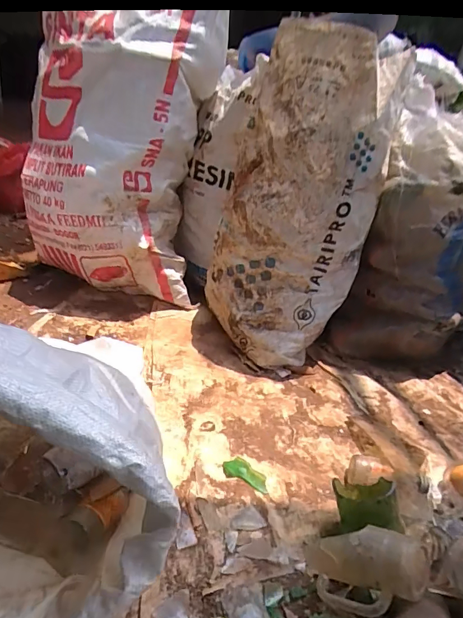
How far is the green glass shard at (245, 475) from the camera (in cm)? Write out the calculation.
Opposite edges: (222, 464), (266, 485)
Physical size ≈ 8.0 cm
Apparent size = √((266 - 222)² + (485 - 464)²) = 49 px
Focal length ≈ 430 px
Distance from the camera = focal length × physical size / apparent size = 430 × 8.0 / 49 = 70.2 cm
